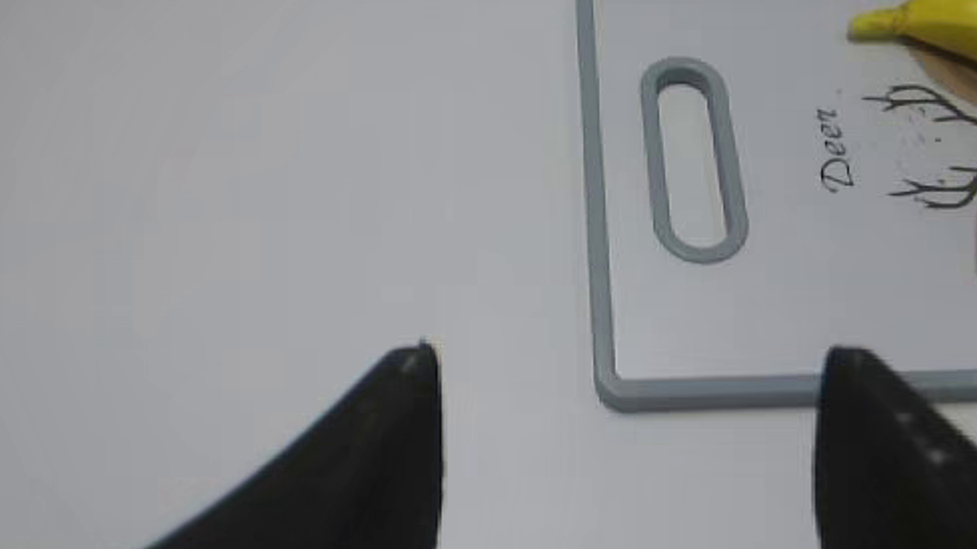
Prompt: The grey-rimmed board near x=732, y=328 or the grey handle near x=678, y=70 — which is the hand nearer to?
Response: grey-rimmed board

